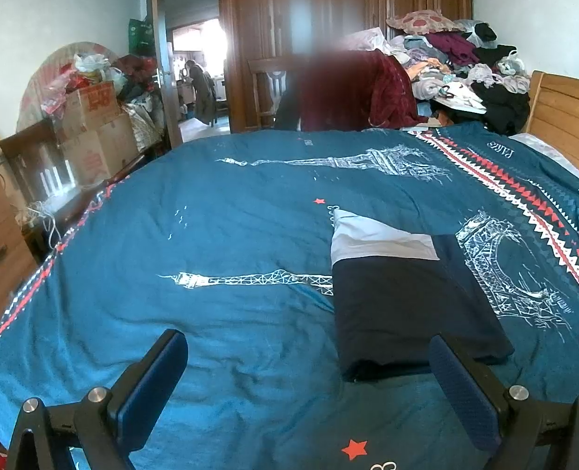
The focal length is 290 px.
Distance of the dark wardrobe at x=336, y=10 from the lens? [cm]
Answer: 163
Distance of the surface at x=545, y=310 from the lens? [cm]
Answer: 34
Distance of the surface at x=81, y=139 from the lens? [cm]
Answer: 129
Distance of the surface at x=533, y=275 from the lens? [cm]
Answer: 41
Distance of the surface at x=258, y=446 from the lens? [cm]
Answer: 25
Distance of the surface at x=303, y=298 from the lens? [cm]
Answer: 43
